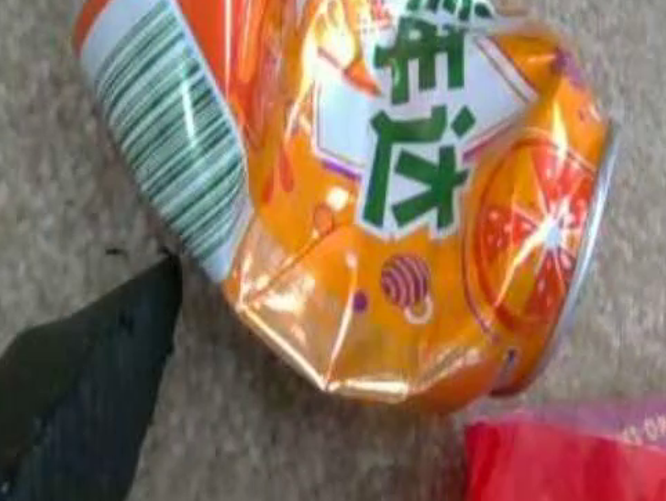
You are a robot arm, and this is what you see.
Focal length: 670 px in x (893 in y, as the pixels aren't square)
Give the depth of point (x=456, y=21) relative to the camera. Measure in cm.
15.6 centimeters
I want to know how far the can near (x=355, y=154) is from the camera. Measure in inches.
5.4 inches
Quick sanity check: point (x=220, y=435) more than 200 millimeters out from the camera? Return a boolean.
False
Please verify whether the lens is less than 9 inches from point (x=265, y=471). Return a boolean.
True
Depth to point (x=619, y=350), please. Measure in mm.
193 millimeters
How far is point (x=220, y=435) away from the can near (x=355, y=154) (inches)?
1.9 inches
